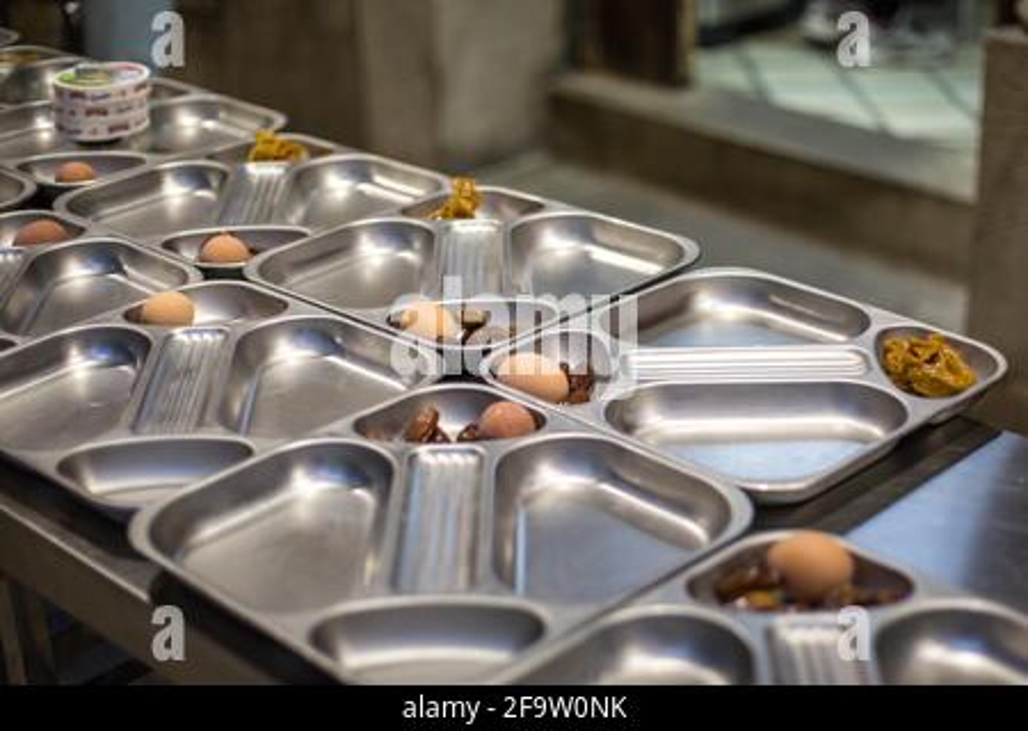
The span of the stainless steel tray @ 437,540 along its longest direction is 0.37 m.
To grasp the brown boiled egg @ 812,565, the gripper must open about 0.04 m.
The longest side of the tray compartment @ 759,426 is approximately 0.20 m.
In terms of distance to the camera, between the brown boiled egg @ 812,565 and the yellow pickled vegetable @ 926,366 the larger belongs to the yellow pickled vegetable.
